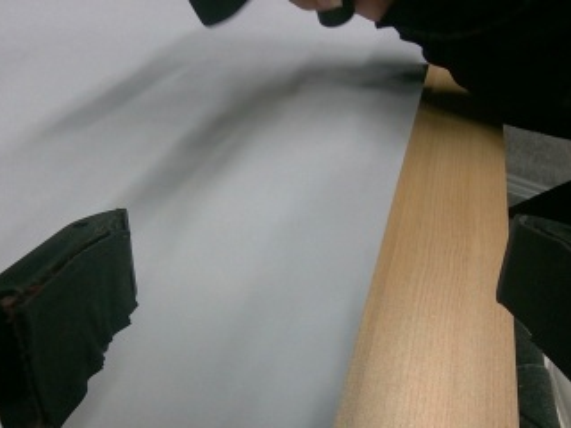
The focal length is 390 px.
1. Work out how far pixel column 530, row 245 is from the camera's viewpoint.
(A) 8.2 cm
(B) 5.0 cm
A
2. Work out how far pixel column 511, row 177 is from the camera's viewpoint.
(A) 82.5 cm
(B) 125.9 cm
B
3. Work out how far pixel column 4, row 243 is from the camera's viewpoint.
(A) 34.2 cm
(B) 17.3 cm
B
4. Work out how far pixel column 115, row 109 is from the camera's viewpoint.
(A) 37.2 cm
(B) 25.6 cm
B
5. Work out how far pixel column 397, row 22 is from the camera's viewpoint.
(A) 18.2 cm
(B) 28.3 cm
B
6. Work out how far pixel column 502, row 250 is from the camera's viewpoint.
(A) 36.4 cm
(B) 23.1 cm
B
